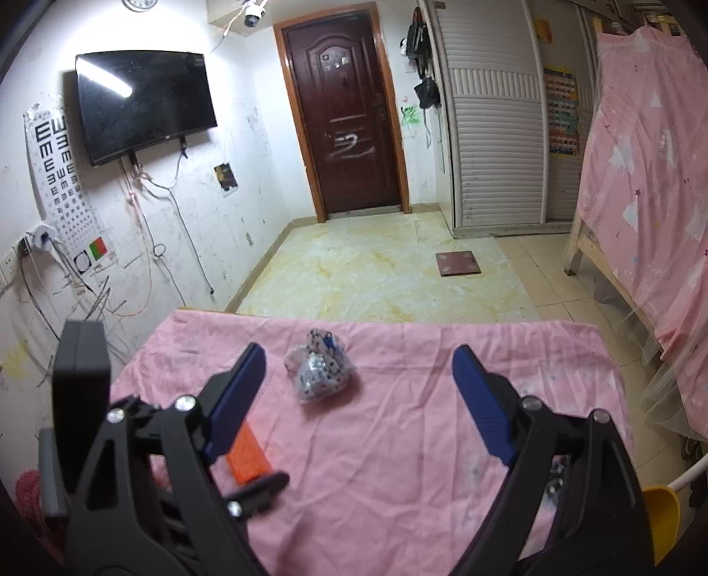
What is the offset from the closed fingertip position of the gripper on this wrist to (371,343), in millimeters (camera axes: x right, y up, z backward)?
(12, -23, -124)

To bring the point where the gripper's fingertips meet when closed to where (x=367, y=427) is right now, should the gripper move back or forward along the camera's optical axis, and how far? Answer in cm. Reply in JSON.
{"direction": "forward", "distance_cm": 5.9}

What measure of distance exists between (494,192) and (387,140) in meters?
1.090

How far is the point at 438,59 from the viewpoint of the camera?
1.229m

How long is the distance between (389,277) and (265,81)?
2052 millimetres

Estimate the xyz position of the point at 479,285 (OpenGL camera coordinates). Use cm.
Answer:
(69.9, -3.3, -146.1)

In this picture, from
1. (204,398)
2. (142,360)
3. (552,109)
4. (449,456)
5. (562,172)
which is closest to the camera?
(204,398)

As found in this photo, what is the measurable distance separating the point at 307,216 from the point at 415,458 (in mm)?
2678

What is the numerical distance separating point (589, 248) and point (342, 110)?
2.208 metres

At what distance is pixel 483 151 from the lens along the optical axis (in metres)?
1.547

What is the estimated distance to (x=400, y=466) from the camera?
15.7 cm

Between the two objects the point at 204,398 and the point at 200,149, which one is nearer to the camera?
the point at 204,398

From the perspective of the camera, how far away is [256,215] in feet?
6.639

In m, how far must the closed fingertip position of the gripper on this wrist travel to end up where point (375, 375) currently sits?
0.109

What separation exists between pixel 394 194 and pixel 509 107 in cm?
137.7

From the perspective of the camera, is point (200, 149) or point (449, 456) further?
point (200, 149)

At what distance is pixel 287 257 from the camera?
2164mm

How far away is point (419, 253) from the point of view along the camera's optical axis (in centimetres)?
185.6

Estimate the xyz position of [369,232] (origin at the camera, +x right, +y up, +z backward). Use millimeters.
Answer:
(92, 400, -2280)

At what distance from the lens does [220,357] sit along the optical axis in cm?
27.4

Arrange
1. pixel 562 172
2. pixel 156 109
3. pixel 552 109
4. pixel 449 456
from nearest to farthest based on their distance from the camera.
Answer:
pixel 449 456, pixel 156 109, pixel 552 109, pixel 562 172

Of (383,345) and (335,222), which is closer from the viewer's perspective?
(383,345)

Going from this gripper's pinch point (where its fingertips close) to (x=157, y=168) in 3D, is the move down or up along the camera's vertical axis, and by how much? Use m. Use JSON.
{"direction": "up", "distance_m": 0.587}

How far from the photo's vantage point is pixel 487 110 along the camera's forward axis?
137.8 centimetres

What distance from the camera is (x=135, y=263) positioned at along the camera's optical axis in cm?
89.2

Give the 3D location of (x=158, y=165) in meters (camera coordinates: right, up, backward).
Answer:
(-1.000, 0.572, -0.997)

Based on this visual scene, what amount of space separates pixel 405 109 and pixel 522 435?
2423 mm
